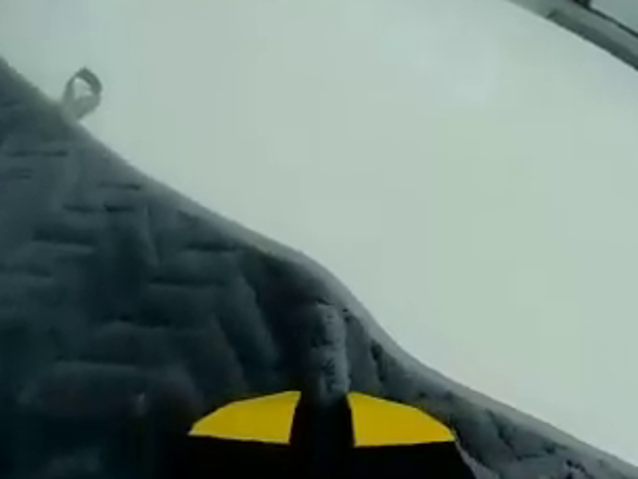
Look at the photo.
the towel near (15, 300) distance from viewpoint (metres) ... 0.13
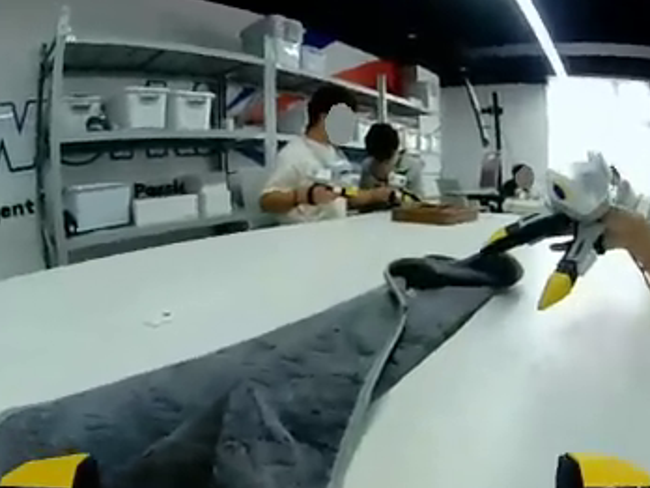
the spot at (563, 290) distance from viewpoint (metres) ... 0.38
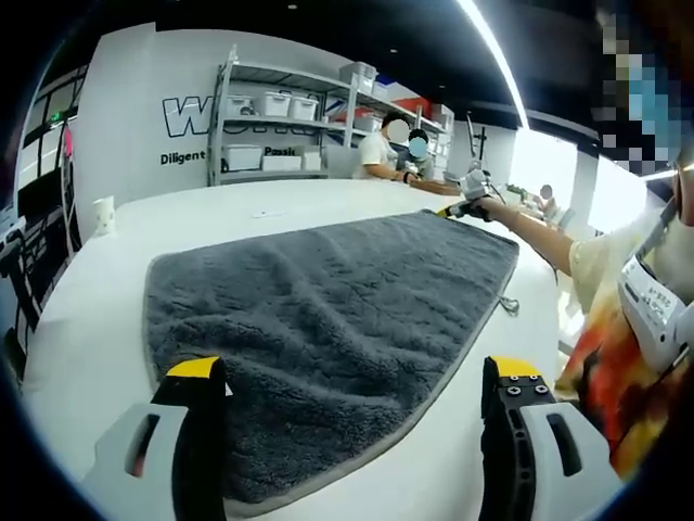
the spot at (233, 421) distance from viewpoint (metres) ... 0.10
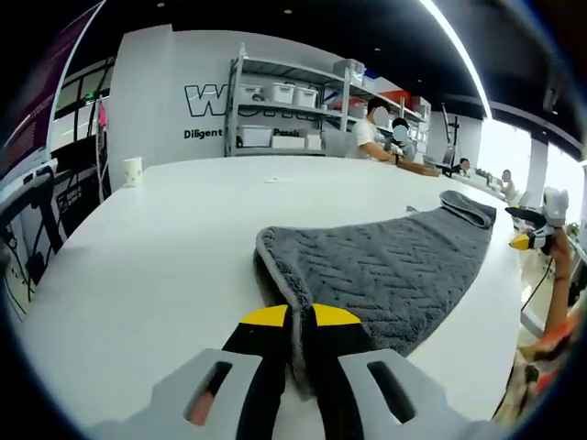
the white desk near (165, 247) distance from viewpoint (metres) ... 0.19
